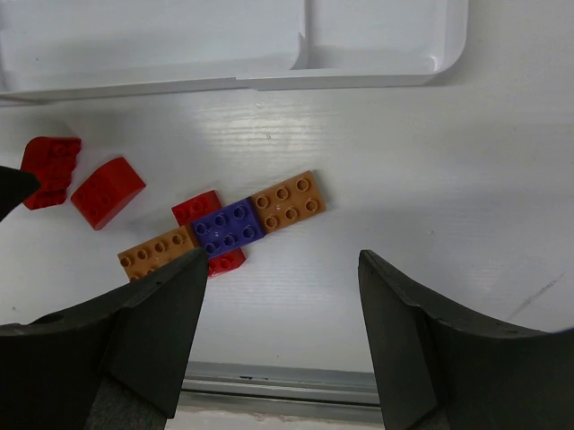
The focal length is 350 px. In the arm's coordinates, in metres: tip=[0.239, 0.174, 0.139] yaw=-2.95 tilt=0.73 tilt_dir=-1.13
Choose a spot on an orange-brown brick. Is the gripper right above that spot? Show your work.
Orange-brown brick: pixel (293, 201)
Spot straight below the gripper: (320, 214)
Error right in the image ~ -0.019 m
Error up in the image ~ 0.009 m
Image right, in the arm's axes = (cos(yaw), sin(yaw)) = (cos(-2.95), sin(-2.95)) = (-0.982, -0.190)
Image up, in the arm's axes = (-sin(yaw), cos(yaw)) = (0.190, -0.982)
Move = error right * image right + error up * image up = -0.019 * (-0.982, -0.190) + 0.009 * (0.190, -0.982) = (0.020, -0.005) m
Goal = tip + move = (0.239, 0.174) + (0.020, -0.005) = (0.259, 0.169) m
Distance to move = sqrt(0.020**2 + (-0.005)**2) = 0.021 m
Lined up (within 0.02 m)? 0.021 >= 0.02, so no
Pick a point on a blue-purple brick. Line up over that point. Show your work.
Blue-purple brick: pixel (230, 227)
Spot straight below the gripper: (320, 214)
Error right in the image ~ -0.063 m
Error up in the image ~ -0.010 m
Image right, in the arm's axes = (cos(yaw), sin(yaw)) = (cos(-2.95), sin(-2.95)) = (-0.982, -0.190)
Image up, in the arm's axes = (-sin(yaw), cos(yaw)) = (0.190, -0.982)
Move = error right * image right + error up * image up = -0.063 * (-0.982, -0.190) + (-0.010) * (0.190, -0.982) = (0.060, 0.022) m
Goal = tip + move = (0.239, 0.174) + (0.060, 0.022) = (0.299, 0.196) m
Distance to move = sqrt(0.060**2 + 0.022**2) = 0.064 m
Lined up to begin with (within 0.02 m)? 0.064 >= 0.02, so no
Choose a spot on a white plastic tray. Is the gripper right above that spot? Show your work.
White plastic tray: pixel (66, 48)
Spot straight below the gripper: (320, 214)
Error right in the image ~ -0.206 m
Error up in the image ~ 0.126 m
Image right, in the arm's axes = (cos(yaw), sin(yaw)) = (cos(-2.95), sin(-2.95)) = (-0.982, -0.190)
Image up, in the arm's axes = (-sin(yaw), cos(yaw)) = (0.190, -0.982)
Move = error right * image right + error up * image up = -0.206 * (-0.982, -0.190) + 0.126 * (0.190, -0.982) = (0.226, -0.085) m
Goal = tip + move = (0.239, 0.174) + (0.226, -0.085) = (0.465, 0.089) m
Distance to move = sqrt(0.226**2 + (-0.085)**2) = 0.241 m
Lined up (within 0.02 m)? 0.241 >= 0.02, so no
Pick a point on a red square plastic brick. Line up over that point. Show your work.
Red square plastic brick: pixel (114, 184)
Spot straight below the gripper: (320, 214)
Error right in the image ~ -0.163 m
Error up in the image ~ 0.019 m
Image right, in the arm's axes = (cos(yaw), sin(yaw)) = (cos(-2.95), sin(-2.95)) = (-0.982, -0.190)
Image up, in the arm's axes = (-sin(yaw), cos(yaw)) = (0.190, -0.982)
Move = error right * image right + error up * image up = -0.163 * (-0.982, -0.190) + 0.019 * (0.190, -0.982) = (0.164, 0.012) m
Goal = tip + move = (0.239, 0.174) + (0.164, 0.012) = (0.403, 0.186) m
Distance to move = sqrt(0.164**2 + 0.012**2) = 0.164 m
Lined up to begin with (within 0.02 m)? 0.164 >= 0.02, so no
